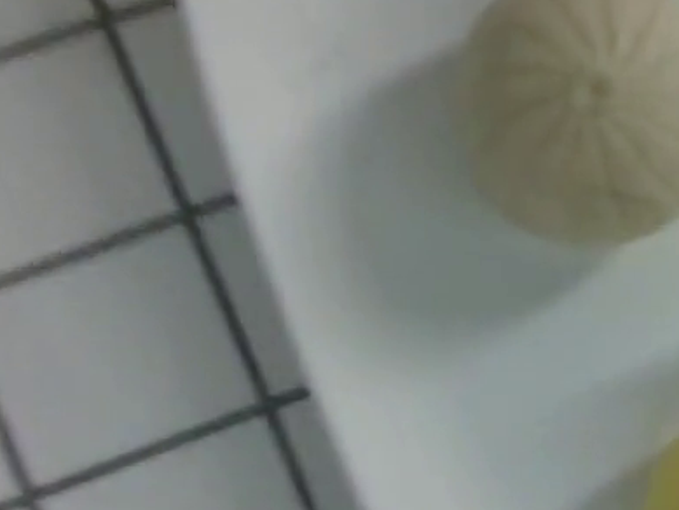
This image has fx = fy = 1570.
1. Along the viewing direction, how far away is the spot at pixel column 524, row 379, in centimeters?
32.0 cm
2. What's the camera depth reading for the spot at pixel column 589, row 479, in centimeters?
31.8 cm
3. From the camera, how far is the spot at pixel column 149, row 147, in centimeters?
33.4 cm
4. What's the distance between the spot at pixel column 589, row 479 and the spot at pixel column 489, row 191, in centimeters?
6.3 cm
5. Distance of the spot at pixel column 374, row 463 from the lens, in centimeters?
31.9 cm
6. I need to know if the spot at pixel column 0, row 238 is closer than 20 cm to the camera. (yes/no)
no
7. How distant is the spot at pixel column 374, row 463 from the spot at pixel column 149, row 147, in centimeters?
7.9 cm
